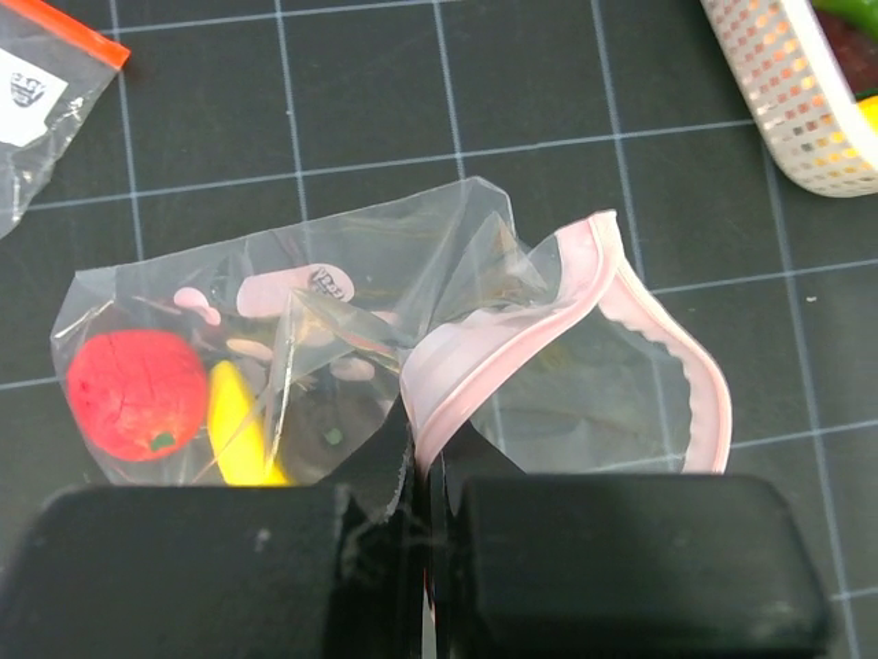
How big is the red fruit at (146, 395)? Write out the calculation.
Physical size ≈ 8.0 cm
Edges: (69, 395), (207, 395)
Apparent size = 207 - 69 = 138 px
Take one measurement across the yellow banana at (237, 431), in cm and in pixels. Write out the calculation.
Physical size ≈ 3.3 cm
Edges: (212, 443), (261, 421)
Apparent size = sqrt((261 - 212)^2 + (443 - 421)^2) = 54 px
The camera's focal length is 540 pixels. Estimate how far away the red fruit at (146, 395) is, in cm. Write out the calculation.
Depth = focal length * physical size / apparent size = 540 * 8.0 / 138 = 31.3 cm
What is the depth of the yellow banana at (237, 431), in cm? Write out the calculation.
Depth = focal length * physical size / apparent size = 540 * 3.3 / 54 = 33.0 cm
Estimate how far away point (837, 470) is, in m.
0.356
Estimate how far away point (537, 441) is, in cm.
34.3
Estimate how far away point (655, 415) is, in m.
0.350
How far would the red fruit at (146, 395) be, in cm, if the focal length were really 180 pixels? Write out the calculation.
Depth = focal length * physical size / apparent size = 180 * 8.0 / 138 = 10.4 cm
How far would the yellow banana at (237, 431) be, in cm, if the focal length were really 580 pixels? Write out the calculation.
Depth = focal length * physical size / apparent size = 580 * 3.3 / 54 = 35.4 cm
